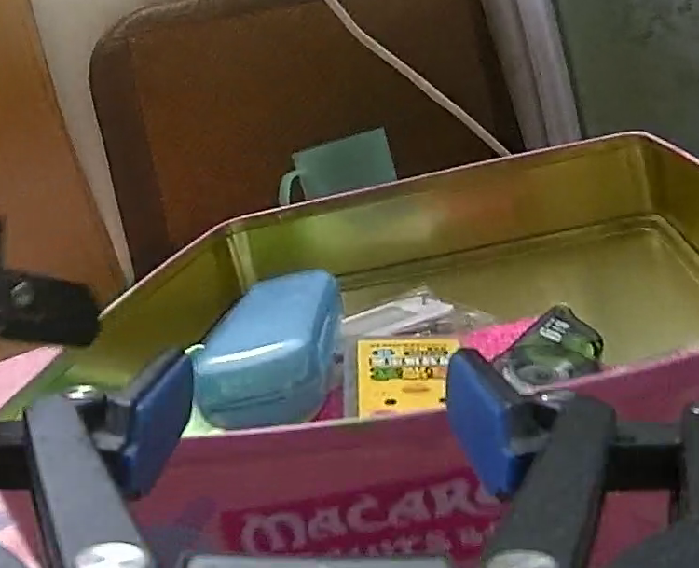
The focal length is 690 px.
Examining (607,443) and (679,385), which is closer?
(607,443)

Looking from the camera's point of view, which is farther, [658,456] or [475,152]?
[475,152]

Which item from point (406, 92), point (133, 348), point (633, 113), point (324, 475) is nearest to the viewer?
point (324, 475)

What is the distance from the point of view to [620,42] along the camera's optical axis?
499 mm

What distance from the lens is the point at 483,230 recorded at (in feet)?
1.541

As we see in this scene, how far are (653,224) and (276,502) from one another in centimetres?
33.5

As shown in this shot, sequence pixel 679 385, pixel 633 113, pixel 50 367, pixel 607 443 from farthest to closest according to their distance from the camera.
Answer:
pixel 633 113
pixel 50 367
pixel 679 385
pixel 607 443

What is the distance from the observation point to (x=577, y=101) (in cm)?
58.3

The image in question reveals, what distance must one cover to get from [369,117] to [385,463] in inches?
17.70

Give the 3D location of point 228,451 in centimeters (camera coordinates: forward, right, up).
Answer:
(18.9, -3.3, -4.7)

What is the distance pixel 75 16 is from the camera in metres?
0.517

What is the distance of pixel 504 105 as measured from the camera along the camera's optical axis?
642 mm

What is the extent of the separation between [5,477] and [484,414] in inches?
2.84

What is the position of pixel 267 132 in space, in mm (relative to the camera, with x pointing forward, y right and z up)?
(568, -69, 126)

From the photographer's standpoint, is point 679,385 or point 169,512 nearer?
point 679,385

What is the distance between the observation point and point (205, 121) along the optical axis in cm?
55.4

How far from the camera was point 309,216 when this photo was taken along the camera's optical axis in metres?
0.482

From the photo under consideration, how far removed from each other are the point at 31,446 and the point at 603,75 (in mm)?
553

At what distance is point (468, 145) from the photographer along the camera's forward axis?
2.030 ft

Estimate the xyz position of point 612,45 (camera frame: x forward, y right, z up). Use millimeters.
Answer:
(508, 215, 186)

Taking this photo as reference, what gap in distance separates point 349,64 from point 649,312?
1.166 ft

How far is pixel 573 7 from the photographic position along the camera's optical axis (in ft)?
1.757

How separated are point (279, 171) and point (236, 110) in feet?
0.206
